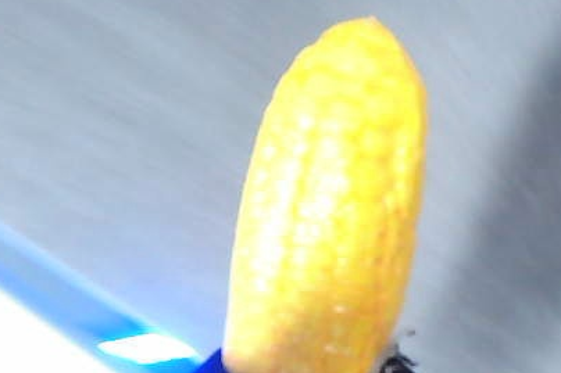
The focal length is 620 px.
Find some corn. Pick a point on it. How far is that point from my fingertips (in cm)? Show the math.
Where the fingertips would meet: pixel (303, 365), depth ≈ 13.4 cm
Corn: pixel (325, 236), depth ≈ 10.8 cm
Forward = object depth - fingertip depth = 10.8 - 13.4 = -2.6 cm
Right of the fingertips ≈ 0.4 cm
Down from the fingertips ≈ -2.7 cm
Total distance = √(forward² + right² + down²) = √((-2.6)² + 0.4² + (-2.7)²) = 3.8 cm
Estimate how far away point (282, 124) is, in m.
0.110
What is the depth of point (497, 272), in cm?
24.9
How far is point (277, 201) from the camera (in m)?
0.110
